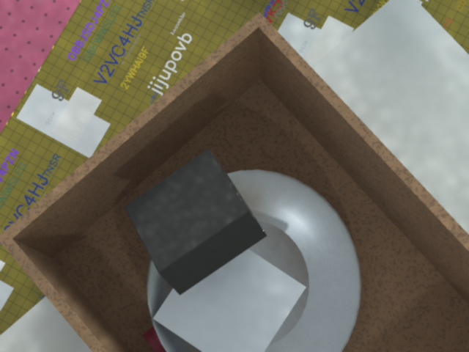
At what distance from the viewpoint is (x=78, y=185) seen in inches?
34.90

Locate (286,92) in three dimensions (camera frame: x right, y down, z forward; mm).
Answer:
(50, -82, 999)

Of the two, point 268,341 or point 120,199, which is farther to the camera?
point 120,199

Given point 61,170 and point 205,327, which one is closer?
point 205,327

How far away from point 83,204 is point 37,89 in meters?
0.181

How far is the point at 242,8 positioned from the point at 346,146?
0.218m

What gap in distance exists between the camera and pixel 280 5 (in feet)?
3.539

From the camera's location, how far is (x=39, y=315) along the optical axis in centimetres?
102.7

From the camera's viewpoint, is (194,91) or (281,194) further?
(281,194)

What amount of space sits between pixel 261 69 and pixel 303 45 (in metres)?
0.076

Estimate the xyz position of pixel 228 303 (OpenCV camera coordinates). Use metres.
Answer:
(-0.006, 0.115, 0.917)

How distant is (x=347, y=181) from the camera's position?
1.039 m

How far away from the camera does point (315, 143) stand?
104.7 cm

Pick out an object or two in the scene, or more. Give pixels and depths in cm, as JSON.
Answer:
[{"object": "box", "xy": [193, 222], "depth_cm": 86.3}]

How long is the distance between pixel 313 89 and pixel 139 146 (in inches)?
6.52

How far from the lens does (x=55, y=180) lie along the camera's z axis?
1.052 metres

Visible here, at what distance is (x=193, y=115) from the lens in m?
0.980

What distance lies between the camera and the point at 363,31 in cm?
107.0
